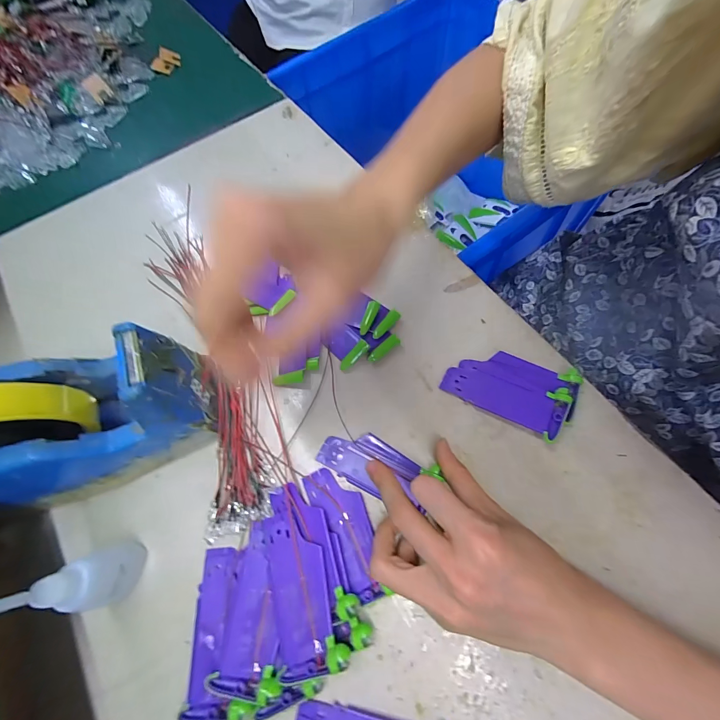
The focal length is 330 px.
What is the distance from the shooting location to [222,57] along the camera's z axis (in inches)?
19.51

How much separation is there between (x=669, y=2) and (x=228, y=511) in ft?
1.201

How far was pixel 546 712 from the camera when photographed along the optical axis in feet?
0.634

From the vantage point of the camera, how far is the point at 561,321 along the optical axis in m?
0.387

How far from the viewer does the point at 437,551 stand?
18.4 cm

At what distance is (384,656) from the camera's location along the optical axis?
0.682 ft

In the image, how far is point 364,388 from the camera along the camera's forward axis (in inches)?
10.99

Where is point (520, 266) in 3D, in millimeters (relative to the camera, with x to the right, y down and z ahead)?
(196, -114, 407)

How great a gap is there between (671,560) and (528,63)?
0.343 metres

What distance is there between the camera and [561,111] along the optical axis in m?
0.216

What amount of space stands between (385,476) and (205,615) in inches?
5.82

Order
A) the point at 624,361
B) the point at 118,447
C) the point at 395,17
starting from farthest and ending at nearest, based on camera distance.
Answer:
the point at 395,17 → the point at 624,361 → the point at 118,447

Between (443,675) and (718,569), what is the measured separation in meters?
0.187

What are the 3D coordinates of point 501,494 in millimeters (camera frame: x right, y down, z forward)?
(101, 96, 238)

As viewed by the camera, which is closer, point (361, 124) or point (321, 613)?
point (321, 613)

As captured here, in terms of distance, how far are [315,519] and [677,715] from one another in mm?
206

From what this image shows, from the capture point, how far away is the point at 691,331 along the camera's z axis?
0.218 metres

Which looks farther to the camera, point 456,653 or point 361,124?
point 361,124

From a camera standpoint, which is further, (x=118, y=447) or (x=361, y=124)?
(x=361, y=124)

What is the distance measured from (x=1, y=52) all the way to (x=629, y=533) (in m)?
0.798

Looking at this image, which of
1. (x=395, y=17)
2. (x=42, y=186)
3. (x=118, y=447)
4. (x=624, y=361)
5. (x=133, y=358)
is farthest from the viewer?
(x=395, y=17)

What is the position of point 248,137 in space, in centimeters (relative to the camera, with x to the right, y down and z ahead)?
(-13.2, -26.3, 39.4)

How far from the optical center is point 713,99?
18.0 cm
